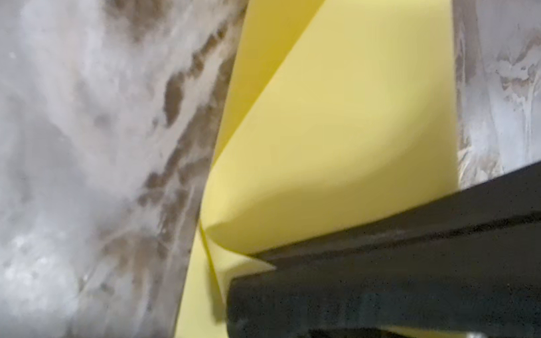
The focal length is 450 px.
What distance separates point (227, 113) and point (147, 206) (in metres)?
0.027

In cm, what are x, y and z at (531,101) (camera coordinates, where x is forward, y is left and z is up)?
(29.1, -14.6, 3.7)

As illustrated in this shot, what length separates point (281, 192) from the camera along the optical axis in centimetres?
10.7

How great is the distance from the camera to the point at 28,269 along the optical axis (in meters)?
0.068

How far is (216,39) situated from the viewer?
0.094 m

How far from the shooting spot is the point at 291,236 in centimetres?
10.8

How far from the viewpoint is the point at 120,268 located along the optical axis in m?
0.082

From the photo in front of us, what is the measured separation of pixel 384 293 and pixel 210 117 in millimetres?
46

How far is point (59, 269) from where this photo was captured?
72 mm

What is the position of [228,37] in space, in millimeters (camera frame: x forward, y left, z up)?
(97, 10, 27)

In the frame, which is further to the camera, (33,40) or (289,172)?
(289,172)

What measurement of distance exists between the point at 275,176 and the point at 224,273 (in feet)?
0.078

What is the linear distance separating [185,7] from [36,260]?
52mm

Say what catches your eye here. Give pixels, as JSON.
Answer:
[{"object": "paper", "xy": [336, 51]}]

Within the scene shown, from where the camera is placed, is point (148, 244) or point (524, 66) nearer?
point (148, 244)

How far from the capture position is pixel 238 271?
10.3 centimetres

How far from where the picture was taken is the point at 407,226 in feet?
0.328

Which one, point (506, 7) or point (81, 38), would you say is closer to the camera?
point (81, 38)
